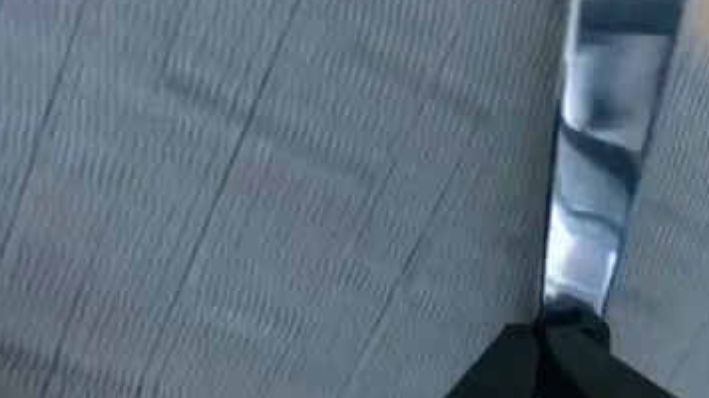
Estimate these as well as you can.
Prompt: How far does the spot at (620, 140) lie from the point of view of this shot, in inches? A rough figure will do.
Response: That's 4 inches.

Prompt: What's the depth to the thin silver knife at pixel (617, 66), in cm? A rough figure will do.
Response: Maybe 9 centimetres.

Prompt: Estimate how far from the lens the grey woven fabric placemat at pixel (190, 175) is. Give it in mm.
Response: I'd say 103 millimetres.

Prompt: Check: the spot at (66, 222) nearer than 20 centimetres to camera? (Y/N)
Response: Y.

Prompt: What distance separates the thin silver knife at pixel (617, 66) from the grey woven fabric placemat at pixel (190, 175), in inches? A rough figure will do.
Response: roughly 3 inches

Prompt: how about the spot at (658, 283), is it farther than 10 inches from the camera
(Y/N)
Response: N.

